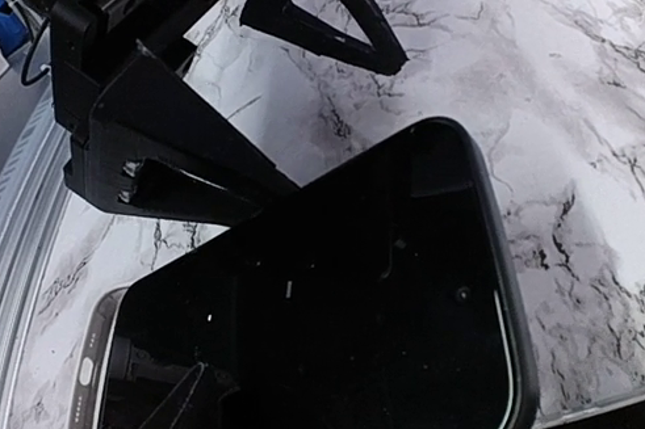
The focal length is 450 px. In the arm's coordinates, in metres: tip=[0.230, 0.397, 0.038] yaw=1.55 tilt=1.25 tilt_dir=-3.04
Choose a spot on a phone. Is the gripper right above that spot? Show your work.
Phone: at (364, 295)
Going straight down, the gripper lands at: (331, 388)
Gap right in the image ~ 0.012 m
Gap up in the image ~ 0.016 m
Image right, in the arm's axes = (cos(yaw), sin(yaw)) = (cos(1.55), sin(1.55)) = (0.021, 1.000)
Image up, in the arm's axes = (-sin(yaw), cos(yaw)) = (-1.000, 0.021)
Move = gap right * image right + gap up * image up = 0.012 * (0.021, 1.000) + 0.016 * (-1.000, 0.021) = (-0.016, 0.012) m
Goal = tip + move = (0.230, 0.397) + (-0.016, 0.012) = (0.214, 0.409) m
Length of the move = sqrt((-0.016)**2 + 0.012**2) = 0.02000 m
Lined up (within 0.02 m)? 0.02000 >= 0.02, so no
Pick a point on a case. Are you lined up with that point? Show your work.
Case: at (95, 374)
Going straight down, the gripper lands at: (331, 388)
Gap right in the image ~ -0.110 m
Gap up in the image ~ 0.016 m
Image right, in the arm's axes = (cos(yaw), sin(yaw)) = (cos(1.55), sin(1.55)) = (0.021, 1.000)
Image up, in the arm's axes = (-sin(yaw), cos(yaw)) = (-1.000, 0.021)
Move = gap right * image right + gap up * image up = -0.110 * (0.021, 1.000) + 0.016 * (-1.000, 0.021) = (-0.018, -0.110) m
Goal = tip + move = (0.230, 0.397) + (-0.018, -0.110) = (0.212, 0.287) m
Length of the move = sqrt((-0.018)**2 + (-0.110)**2) = 0.111 m
Lined up (within 0.02 m)? 0.111 >= 0.02, so no
